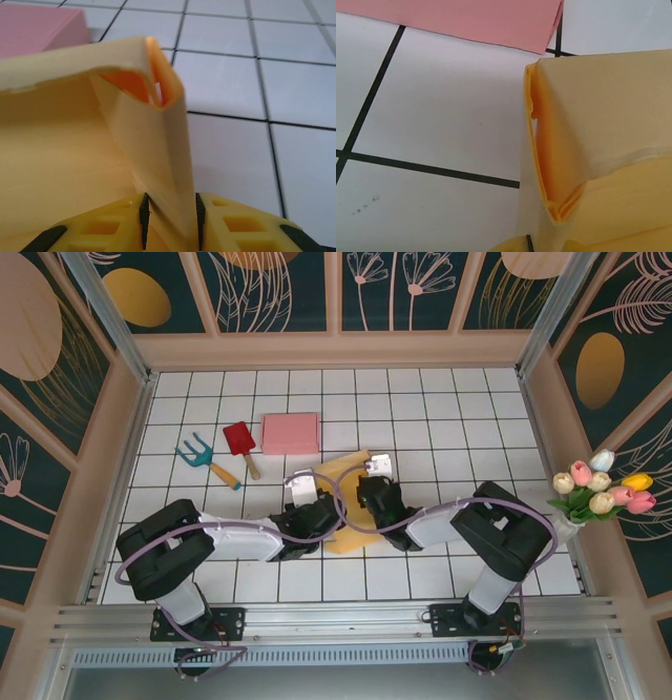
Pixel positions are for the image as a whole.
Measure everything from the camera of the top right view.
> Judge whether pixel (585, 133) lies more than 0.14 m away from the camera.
No
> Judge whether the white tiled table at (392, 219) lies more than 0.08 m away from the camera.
Yes
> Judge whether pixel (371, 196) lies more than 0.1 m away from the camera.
Yes
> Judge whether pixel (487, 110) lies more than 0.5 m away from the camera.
No
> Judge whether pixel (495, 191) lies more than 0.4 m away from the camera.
No
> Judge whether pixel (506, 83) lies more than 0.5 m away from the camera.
No
